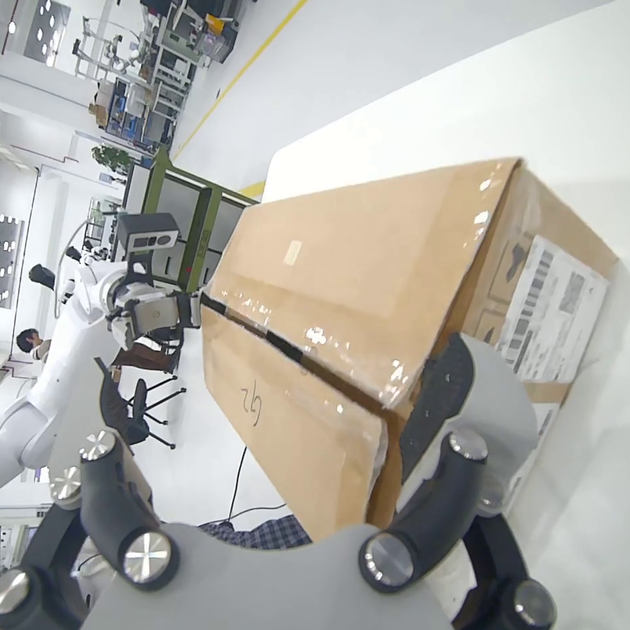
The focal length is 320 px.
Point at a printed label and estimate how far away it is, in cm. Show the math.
Location: (557, 299)
Edge pixels: (527, 380), (573, 257)
Apparent span = sqrt((573 - 527)**2 + (380 - 257)**2) = 131 px
True span ~ 7.5 cm
Distance from the camera = focal length * true span / apparent span = 320 * 7.5 / 131 = 18.3 cm
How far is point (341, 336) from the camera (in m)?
0.176
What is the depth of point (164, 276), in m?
2.080
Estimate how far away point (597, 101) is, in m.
0.219
